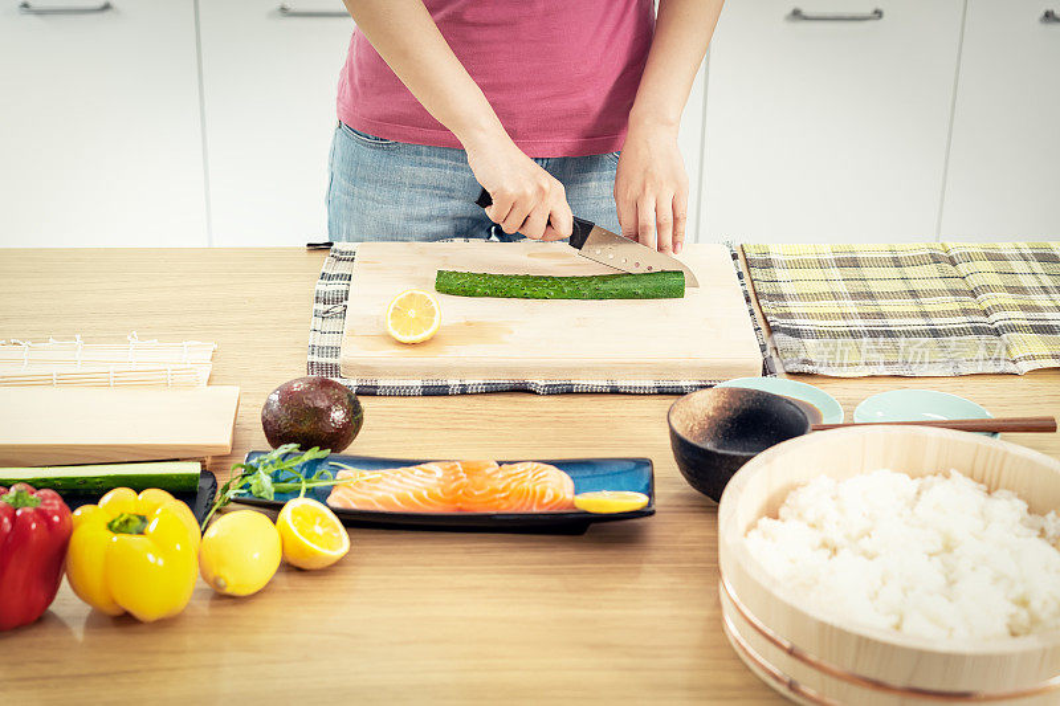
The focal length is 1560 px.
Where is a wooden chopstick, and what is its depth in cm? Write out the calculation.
Position in the image: (961, 425)
Opposite edges: (810, 428), (1054, 423)
Size in the image = √((1054 - 810)² + (428 - 423)²) = 244 px
Actual size ≈ 19.0 cm
Distance from the camera = focal length · actual size / size in the image = 1560 · 19.0 / 244 = 121.5 cm
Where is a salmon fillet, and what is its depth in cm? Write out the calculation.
Position in the image: (457, 488)
Opposite edges: (327, 498), (571, 485)
Size in the image = √((571 - 327)² + (498 - 485)²) = 244 px
Actual size ≈ 18.6 cm
Distance from the camera = focal length · actual size / size in the image = 1560 · 18.6 / 244 = 118.9 cm
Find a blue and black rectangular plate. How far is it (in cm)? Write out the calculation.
Position in the image: (490, 523)
Opposite edges: (236, 500), (653, 496)
Size in the image = √((653 - 236)² + (500 - 496)²) = 417 px
Actual size ≈ 31.9 cm
Distance from the camera = focal length · actual size / size in the image = 1560 · 31.9 / 417 = 119.3 cm
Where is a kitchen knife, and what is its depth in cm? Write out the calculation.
Position in the image: (615, 248)
Opposite edges: (477, 200), (697, 282)
Size in the image = √((697 - 477)² + (282 - 200)²) = 235 px
Actual size ≈ 24.1 cm
Distance from the camera = focal length · actual size / size in the image = 1560 · 24.1 / 235 = 160.0 cm
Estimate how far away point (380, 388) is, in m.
1.421
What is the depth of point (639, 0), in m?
1.766
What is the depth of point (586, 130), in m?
1.750
